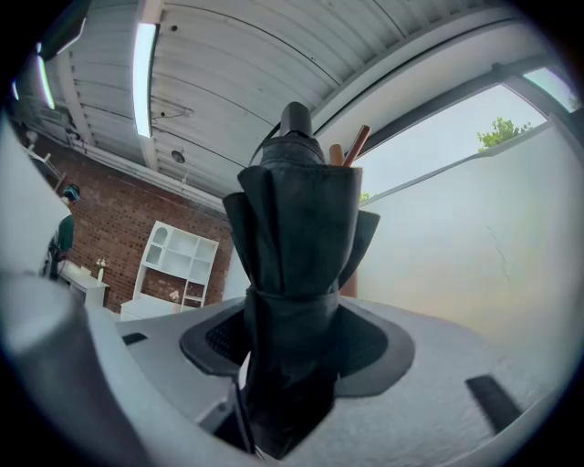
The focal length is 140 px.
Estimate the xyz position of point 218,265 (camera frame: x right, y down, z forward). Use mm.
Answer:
(-1240, 625, 2107)

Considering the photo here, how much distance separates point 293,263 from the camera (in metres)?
0.068

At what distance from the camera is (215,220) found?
2275 mm

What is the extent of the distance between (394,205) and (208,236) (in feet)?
8.195

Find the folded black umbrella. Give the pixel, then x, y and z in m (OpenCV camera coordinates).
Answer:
(297, 238), at (0.002, 0.005, 0.067)

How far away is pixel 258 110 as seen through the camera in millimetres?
1092

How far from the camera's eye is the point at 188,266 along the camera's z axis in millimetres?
1643

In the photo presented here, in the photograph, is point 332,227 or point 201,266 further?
point 201,266

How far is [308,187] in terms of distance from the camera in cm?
6.4

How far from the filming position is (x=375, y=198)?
0.822 m

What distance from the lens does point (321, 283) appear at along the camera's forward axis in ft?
0.226

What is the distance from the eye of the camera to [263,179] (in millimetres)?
68

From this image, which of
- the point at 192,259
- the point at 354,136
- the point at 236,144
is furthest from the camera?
the point at 192,259

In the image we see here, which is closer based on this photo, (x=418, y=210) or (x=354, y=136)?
(x=418, y=210)

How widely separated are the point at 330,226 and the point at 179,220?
2.625 m

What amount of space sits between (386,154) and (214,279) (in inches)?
105.81

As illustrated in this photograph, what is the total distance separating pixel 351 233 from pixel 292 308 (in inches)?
2.02

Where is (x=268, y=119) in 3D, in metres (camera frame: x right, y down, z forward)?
(-0.242, -1.113, 1.174)
